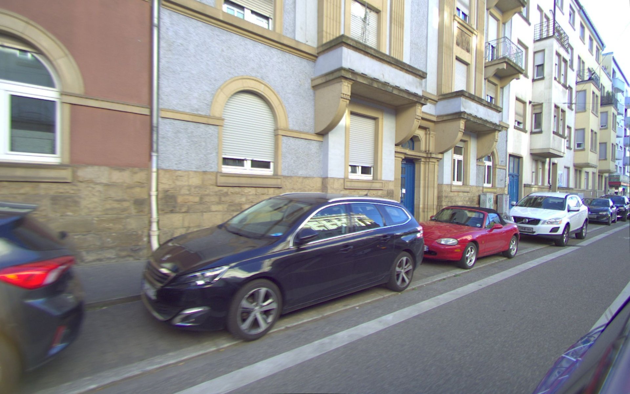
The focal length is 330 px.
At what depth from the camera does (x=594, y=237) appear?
475 inches

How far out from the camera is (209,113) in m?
7.08

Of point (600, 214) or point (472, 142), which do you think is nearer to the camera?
point (472, 142)

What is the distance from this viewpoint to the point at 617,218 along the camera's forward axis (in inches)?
768

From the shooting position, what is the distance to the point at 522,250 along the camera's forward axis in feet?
29.9

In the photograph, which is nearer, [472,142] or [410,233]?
[410,233]

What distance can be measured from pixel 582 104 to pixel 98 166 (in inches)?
1386

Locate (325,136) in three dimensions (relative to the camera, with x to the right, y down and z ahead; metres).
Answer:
(0.43, -1.53, 9.11)

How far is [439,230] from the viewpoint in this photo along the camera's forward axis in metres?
7.02

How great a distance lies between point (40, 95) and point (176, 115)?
7.00 feet

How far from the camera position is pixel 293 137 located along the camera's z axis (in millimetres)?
8570

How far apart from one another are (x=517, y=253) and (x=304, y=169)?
19.1 feet

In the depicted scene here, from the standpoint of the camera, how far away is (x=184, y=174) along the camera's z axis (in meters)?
6.72

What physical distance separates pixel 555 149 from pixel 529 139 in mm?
1678

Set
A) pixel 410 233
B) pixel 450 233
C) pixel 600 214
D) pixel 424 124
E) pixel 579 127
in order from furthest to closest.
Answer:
pixel 579 127 → pixel 600 214 → pixel 424 124 → pixel 450 233 → pixel 410 233

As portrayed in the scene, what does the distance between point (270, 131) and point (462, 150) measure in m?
10.3

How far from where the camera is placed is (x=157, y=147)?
6451mm

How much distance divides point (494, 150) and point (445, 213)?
11.1m

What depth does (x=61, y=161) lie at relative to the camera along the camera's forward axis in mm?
5530

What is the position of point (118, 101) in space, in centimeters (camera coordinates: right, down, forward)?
(-351, -162, 595)

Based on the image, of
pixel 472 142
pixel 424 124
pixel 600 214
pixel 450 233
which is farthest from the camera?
pixel 600 214

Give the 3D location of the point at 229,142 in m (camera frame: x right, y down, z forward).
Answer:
(-1.88, -1.13, 7.57)

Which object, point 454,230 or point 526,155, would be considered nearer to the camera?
point 454,230
